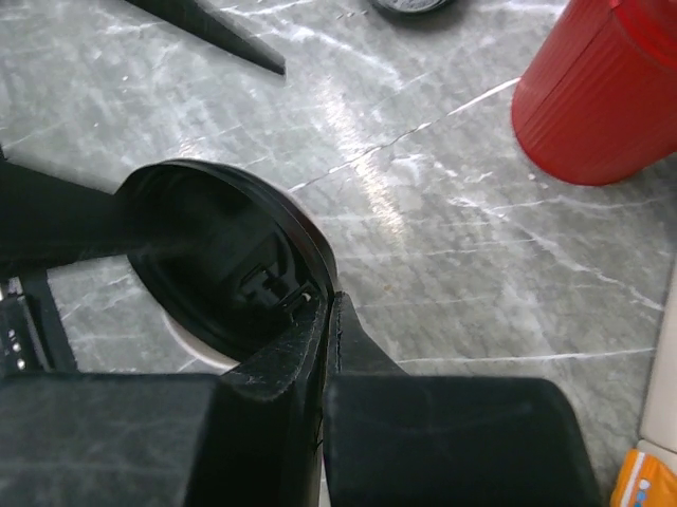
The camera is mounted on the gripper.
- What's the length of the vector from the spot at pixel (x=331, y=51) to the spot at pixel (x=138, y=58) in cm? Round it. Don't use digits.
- sixteen centimetres
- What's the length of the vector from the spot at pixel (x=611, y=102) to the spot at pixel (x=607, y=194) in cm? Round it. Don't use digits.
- eleven centimetres
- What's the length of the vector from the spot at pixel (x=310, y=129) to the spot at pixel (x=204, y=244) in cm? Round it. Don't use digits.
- eighteen centimetres
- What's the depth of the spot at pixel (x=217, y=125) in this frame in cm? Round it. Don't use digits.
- thirty-two centimetres
